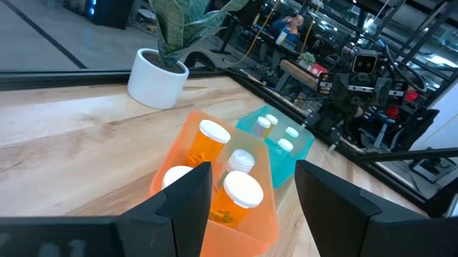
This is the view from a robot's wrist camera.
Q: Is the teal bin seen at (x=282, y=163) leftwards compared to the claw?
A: no
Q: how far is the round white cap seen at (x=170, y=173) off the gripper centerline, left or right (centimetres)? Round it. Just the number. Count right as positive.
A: -7
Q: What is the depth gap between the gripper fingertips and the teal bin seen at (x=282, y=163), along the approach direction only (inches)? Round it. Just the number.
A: 9
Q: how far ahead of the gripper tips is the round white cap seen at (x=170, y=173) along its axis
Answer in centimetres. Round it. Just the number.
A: 9
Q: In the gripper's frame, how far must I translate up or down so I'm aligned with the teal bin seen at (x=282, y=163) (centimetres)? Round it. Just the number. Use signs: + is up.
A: -12
